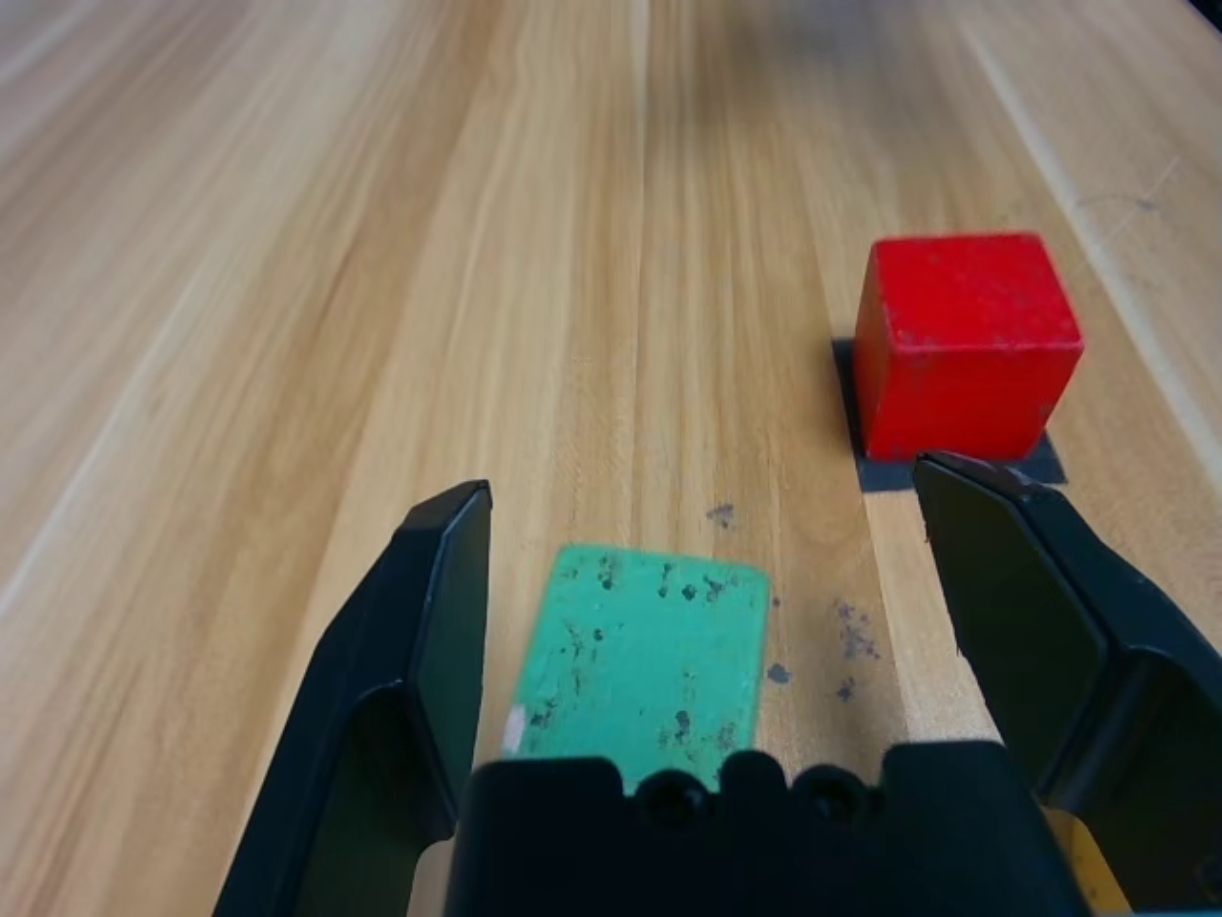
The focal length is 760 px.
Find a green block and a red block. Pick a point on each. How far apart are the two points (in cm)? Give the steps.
Green block: pixel (642, 667), depth ≈ 12.7 cm
Red block: pixel (969, 339), depth ≈ 16.7 cm
Gap in the image plane ≈ 9.7 cm
Depth gap = 16.7 - 12.7 = 4.0 cm
Total distance = √(gap in the image plane² + depth gap²) = √(9.7² + 4.0²) = 10.5 cm
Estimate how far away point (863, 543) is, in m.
0.18
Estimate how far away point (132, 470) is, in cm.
22.4
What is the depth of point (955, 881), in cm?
5.2
